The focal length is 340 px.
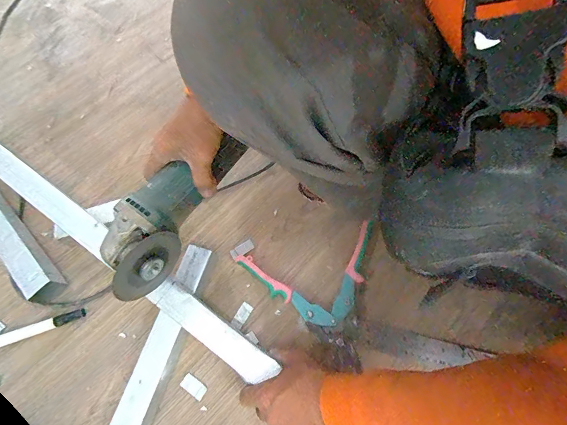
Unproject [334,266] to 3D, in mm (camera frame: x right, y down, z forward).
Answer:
(78, 82, 518)

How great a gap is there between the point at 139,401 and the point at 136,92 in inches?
21.81

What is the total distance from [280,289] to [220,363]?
13.1 centimetres

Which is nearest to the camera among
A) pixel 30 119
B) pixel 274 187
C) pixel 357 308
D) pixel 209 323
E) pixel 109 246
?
pixel 109 246

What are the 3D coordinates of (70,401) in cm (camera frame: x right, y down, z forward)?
(-29.1, 25.9, 48.2)

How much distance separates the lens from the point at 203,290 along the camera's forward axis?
51.8cm

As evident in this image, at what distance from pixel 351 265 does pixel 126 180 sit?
16.63 inches

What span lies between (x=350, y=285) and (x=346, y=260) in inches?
1.76

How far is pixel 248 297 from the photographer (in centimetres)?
51.1

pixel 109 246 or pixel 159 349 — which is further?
pixel 159 349

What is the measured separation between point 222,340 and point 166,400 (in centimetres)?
13.2

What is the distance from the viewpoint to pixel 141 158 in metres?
0.637

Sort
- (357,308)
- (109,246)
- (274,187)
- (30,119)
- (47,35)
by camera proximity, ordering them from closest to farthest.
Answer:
(109,246) < (357,308) < (274,187) < (30,119) < (47,35)

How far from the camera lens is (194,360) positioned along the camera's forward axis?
483 mm

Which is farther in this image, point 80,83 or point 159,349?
point 80,83

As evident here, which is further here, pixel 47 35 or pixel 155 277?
pixel 47 35

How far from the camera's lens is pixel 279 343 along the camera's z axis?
1.588 ft

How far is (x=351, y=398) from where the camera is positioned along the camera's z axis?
314mm

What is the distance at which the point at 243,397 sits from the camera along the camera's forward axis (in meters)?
0.410

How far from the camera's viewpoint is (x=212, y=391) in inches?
18.38

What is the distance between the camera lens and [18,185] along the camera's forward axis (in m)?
0.530

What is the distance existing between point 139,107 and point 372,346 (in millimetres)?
601

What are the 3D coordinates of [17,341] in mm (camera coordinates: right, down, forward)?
(-382, 186, 511)
